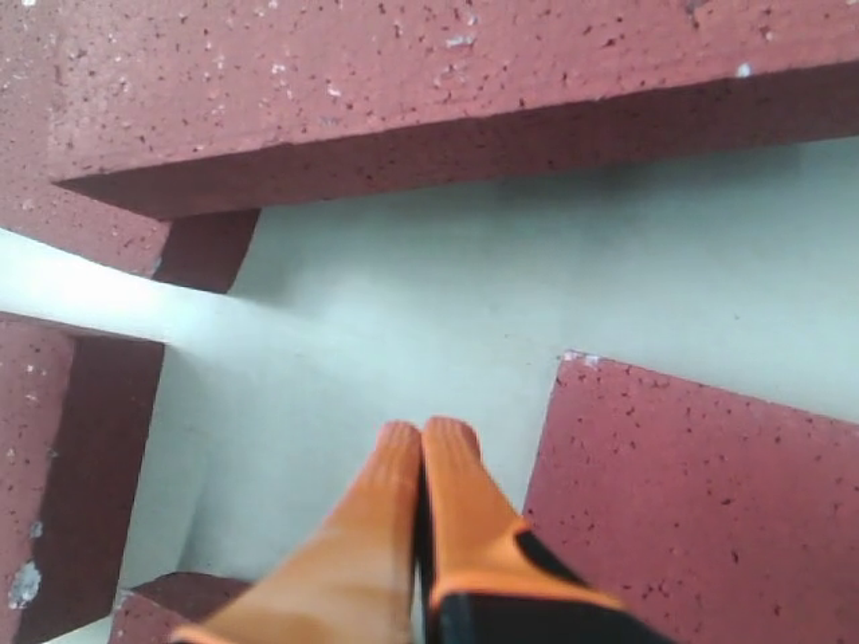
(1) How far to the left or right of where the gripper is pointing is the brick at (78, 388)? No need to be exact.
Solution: left: 13 centimetres
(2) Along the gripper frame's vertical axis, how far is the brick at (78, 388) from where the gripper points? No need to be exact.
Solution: down: 5 centimetres
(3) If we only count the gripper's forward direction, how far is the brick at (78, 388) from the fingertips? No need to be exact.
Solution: ~12 centimetres
